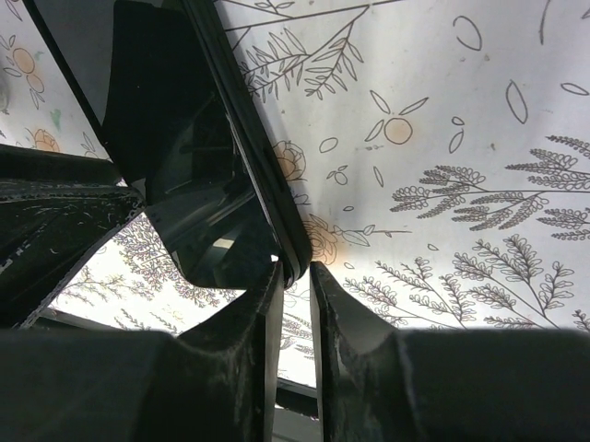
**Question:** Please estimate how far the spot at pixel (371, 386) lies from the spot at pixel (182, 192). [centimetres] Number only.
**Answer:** 12.5

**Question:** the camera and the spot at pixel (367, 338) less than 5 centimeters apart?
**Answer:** no

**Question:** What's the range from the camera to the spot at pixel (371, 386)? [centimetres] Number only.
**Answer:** 4.5

